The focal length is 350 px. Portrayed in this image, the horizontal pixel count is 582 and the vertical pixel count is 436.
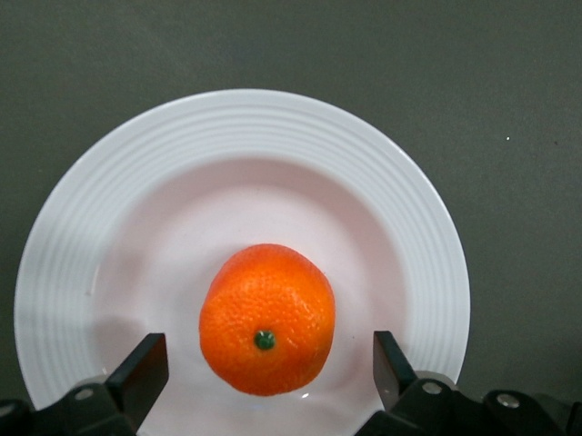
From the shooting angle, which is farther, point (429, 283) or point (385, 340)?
point (429, 283)

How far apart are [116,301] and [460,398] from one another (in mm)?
159

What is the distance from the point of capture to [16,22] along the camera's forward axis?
0.187 meters

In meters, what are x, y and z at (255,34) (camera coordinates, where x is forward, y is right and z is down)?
(0.195, -0.021, -0.104)

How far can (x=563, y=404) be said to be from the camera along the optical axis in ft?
0.709

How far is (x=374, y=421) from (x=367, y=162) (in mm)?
121

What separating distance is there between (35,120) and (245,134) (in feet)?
0.394

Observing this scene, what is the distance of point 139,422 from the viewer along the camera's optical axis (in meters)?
0.123

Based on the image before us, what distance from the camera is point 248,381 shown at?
0.468 ft

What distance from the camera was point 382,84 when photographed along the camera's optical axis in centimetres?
20.1

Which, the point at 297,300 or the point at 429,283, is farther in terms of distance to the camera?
the point at 429,283

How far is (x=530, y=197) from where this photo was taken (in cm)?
21.0

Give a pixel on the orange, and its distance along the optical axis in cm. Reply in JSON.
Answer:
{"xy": [265, 318], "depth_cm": 14.0}

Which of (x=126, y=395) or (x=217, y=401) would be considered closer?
(x=126, y=395)

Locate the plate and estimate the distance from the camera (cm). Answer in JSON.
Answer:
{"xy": [110, 194], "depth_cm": 16.6}

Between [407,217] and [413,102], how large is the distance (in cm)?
7.2

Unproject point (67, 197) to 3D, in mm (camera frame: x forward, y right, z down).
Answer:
(161, -104, -11)

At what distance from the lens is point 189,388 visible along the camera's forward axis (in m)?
0.190

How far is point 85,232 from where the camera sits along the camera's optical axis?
16.6 cm
